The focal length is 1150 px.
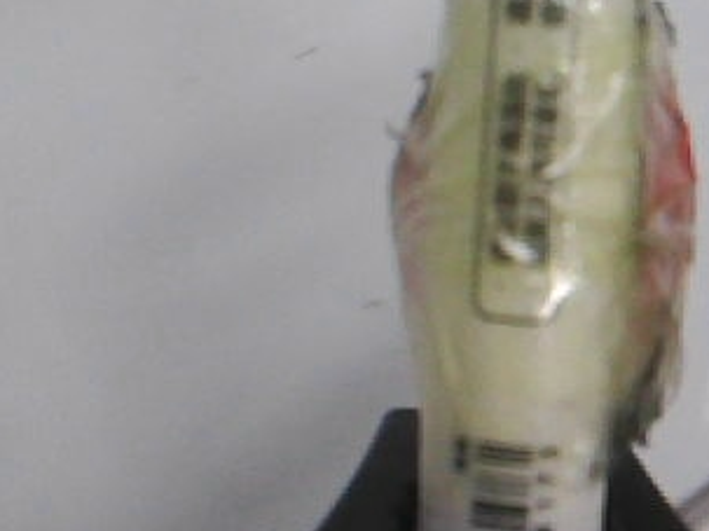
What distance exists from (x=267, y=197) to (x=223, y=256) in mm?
12

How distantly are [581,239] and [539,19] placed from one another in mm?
15

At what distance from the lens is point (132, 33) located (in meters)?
0.18

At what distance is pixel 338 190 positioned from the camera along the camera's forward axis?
0.640 ft

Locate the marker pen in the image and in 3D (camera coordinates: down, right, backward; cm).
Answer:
[534, 155], at (-0.7, 1.2, -7.6)

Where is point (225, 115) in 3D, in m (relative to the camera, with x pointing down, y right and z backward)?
(-0.024, -0.020, -0.186)

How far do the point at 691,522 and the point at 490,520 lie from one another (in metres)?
0.17

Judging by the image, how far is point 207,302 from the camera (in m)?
0.19

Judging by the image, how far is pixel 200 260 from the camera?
0.19 m

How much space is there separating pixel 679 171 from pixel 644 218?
15 millimetres

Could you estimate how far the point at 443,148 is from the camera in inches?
3.13

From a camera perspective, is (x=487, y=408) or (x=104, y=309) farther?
(x=104, y=309)

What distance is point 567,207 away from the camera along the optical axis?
0.08 m

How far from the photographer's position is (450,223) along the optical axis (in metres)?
0.08

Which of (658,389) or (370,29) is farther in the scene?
(370,29)

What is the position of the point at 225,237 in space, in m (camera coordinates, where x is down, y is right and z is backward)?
(-0.005, -0.021, -0.191)

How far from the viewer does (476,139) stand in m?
0.08

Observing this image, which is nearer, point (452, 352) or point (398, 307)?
point (452, 352)
